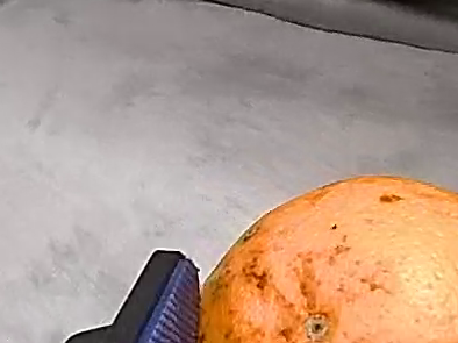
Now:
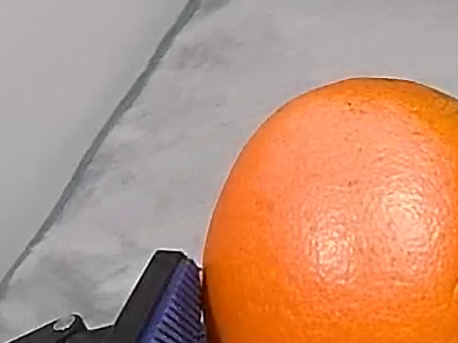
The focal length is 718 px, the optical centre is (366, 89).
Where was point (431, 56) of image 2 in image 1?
[2, 136]
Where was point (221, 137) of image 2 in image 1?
out of view
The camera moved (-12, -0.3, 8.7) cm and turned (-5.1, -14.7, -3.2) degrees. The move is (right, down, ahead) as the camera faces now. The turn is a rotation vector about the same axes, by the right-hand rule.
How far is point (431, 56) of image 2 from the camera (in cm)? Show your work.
Same point in image 1: (2, 136)
Lens distortion: too large to triangulate
Depth by eye ≈ 27.7 cm
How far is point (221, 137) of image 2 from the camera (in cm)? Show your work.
Same point in image 1: out of view, so can't triangulate
Depth by eye ≈ 31.3 cm
